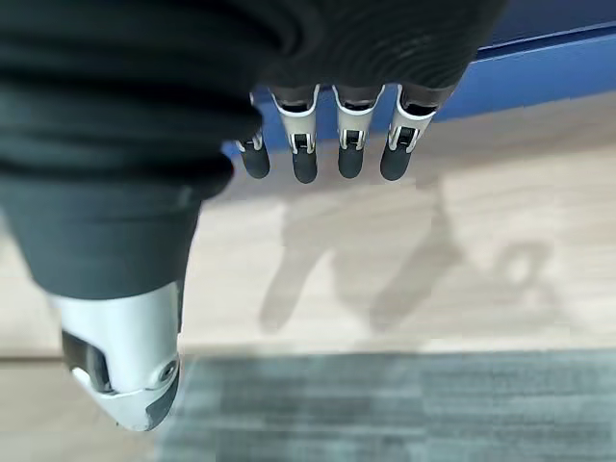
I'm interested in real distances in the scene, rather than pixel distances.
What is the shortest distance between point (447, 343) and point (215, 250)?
167mm

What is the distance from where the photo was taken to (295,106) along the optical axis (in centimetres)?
13.1

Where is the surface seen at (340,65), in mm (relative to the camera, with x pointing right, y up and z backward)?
(10, 40, -68)

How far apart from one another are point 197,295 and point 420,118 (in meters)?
0.18

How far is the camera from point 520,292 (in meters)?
0.17

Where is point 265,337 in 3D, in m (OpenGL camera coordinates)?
(-0.018, -0.061, -0.202)

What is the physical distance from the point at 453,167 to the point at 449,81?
14.4cm

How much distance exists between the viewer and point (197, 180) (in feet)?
0.21

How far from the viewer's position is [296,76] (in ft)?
0.23

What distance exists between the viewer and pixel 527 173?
197 mm

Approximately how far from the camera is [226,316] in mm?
213

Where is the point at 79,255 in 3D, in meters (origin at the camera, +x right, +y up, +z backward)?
(-0.043, -0.002, -0.061)

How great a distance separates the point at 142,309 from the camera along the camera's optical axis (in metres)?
0.07

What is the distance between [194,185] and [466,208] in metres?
0.19

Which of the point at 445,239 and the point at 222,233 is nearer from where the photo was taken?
the point at 445,239

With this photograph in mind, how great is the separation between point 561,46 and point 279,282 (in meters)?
0.20

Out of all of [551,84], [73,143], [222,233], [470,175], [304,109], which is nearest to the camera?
[73,143]

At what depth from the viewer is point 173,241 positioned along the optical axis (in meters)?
0.07

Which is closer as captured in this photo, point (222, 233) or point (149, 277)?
point (149, 277)

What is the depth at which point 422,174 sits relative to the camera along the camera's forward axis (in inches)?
8.43

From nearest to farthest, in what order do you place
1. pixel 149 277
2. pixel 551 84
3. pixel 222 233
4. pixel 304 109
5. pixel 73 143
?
pixel 73 143
pixel 149 277
pixel 304 109
pixel 551 84
pixel 222 233

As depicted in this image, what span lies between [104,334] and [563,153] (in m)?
0.26

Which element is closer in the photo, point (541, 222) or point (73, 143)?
point (73, 143)
